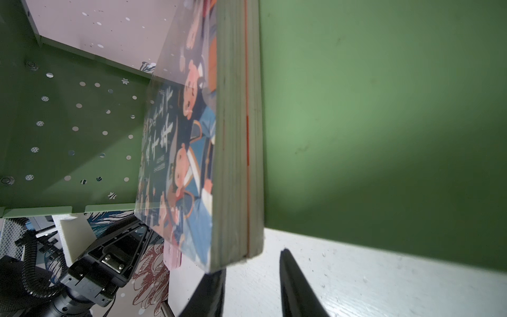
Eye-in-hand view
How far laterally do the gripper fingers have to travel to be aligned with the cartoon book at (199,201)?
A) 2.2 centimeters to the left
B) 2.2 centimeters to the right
A) 2.2 centimeters to the left
